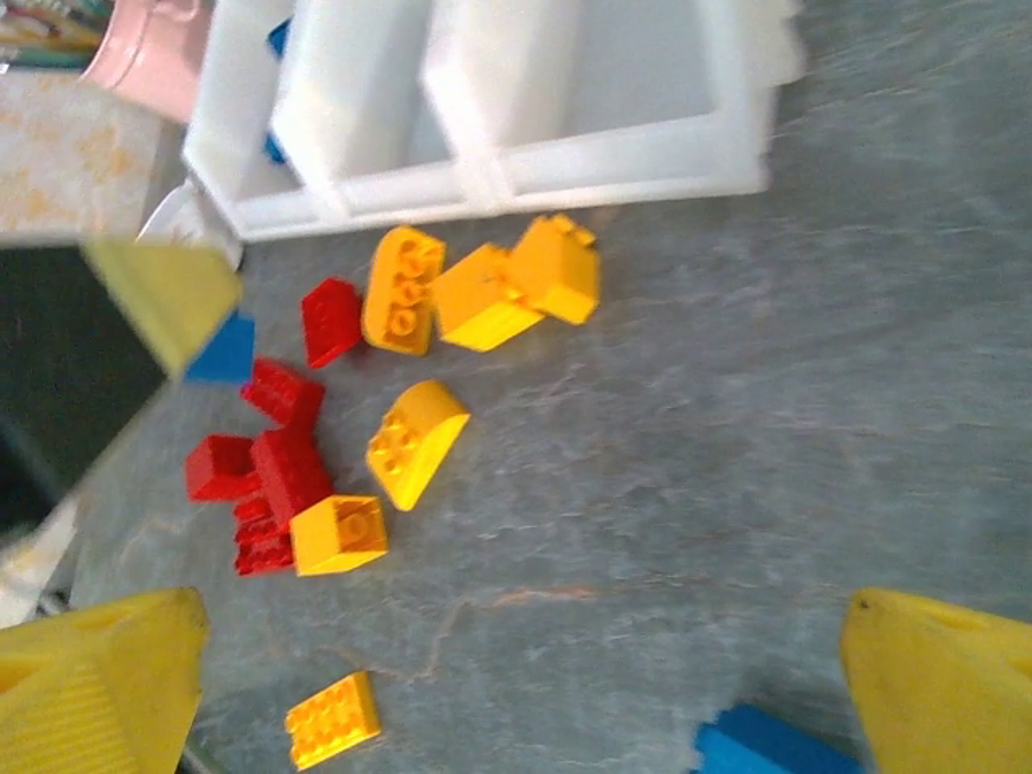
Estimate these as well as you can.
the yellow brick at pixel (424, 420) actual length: 5.9 centimetres
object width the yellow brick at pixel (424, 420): 3.6 centimetres
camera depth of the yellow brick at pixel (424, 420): 31.4 centimetres
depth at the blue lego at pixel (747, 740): 19.1 centimetres
